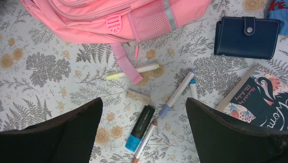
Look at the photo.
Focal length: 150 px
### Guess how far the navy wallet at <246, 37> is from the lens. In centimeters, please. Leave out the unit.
28.5

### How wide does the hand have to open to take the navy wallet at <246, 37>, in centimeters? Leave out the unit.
7.8

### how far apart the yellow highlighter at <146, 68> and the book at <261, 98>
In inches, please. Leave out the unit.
9.1

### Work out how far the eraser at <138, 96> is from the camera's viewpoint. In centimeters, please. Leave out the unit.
32.5

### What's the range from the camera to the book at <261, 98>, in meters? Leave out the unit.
0.274

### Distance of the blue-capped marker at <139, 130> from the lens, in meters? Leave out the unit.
0.322

